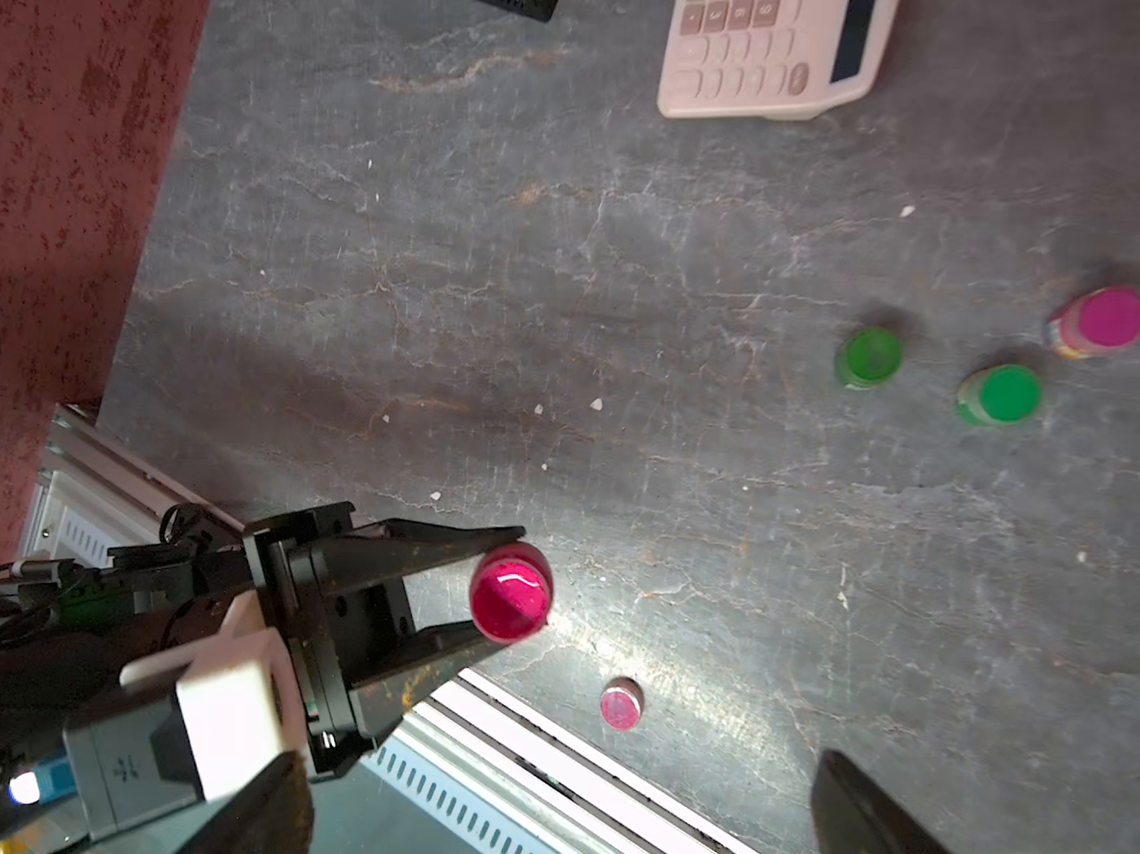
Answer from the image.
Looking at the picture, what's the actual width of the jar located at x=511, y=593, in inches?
My estimate is 1.3 inches.

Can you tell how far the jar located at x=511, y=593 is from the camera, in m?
The camera is 0.204 meters from the jar located at x=511, y=593.

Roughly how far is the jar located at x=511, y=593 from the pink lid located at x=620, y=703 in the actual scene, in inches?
Just about 10.1 inches.

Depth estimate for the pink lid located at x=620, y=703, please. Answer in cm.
Roughly 42.1 centimeters.

